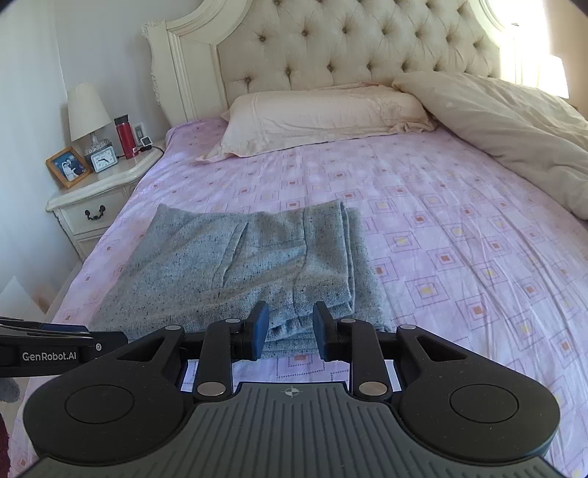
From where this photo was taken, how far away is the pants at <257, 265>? 24.8 centimeters.
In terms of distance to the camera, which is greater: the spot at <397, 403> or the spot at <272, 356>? The spot at <272, 356>.
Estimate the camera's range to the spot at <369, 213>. 37.0 centimeters.
